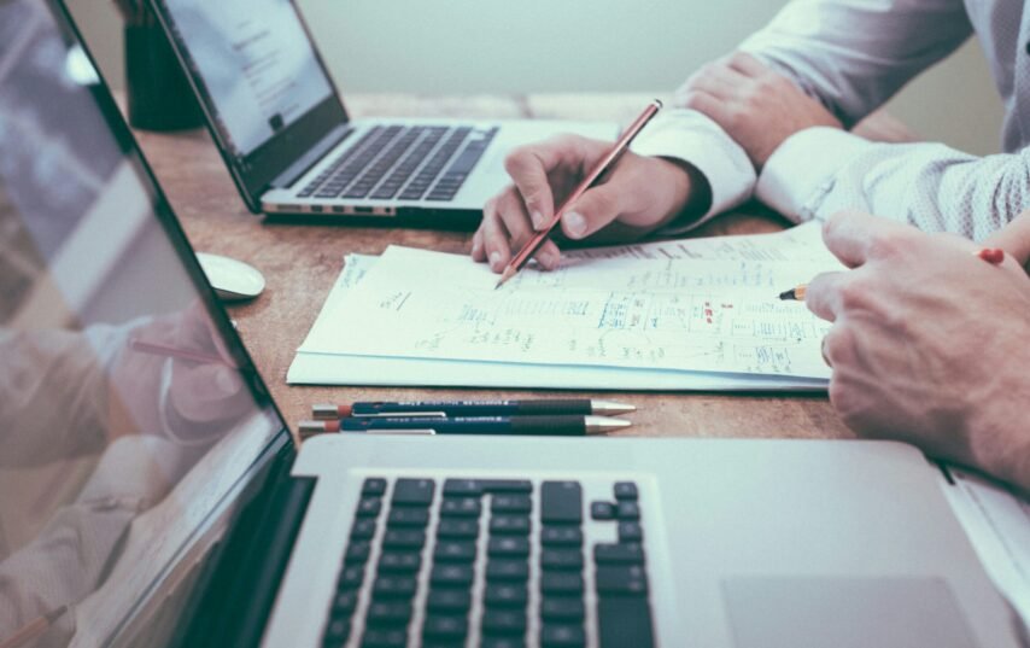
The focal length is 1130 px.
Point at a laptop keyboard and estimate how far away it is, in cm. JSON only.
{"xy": [402, 164], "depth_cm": 75.3}
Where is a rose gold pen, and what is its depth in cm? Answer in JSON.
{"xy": [579, 191], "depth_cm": 63.3}
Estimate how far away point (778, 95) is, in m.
0.785
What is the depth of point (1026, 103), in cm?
74.4
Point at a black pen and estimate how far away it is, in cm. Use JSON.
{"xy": [469, 425], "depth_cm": 48.3}
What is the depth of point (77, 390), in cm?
39.2
